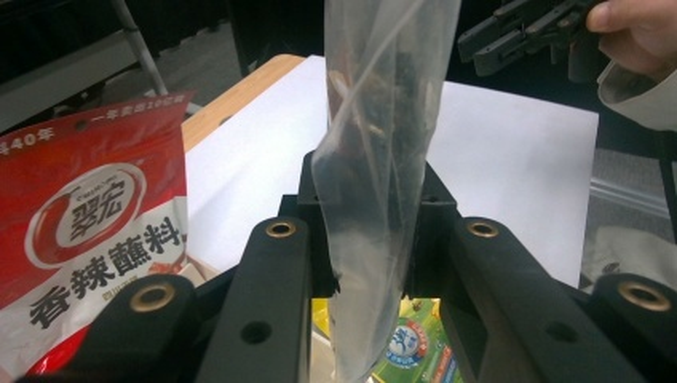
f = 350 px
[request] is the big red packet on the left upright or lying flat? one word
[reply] Upright
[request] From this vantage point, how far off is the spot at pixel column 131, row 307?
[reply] 5.8 centimeters
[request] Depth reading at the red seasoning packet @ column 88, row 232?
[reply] 23.1 centimeters
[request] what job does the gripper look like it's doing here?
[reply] Picking up or handling packaged items
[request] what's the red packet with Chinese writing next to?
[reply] The red packet is next to the black gripper, on its left side.
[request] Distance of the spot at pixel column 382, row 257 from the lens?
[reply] 8.5 centimeters
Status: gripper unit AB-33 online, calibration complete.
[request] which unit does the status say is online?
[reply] Gripper unit AB-33
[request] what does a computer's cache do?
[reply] It keeps frequently used data close at hand so it can be accessed faster.
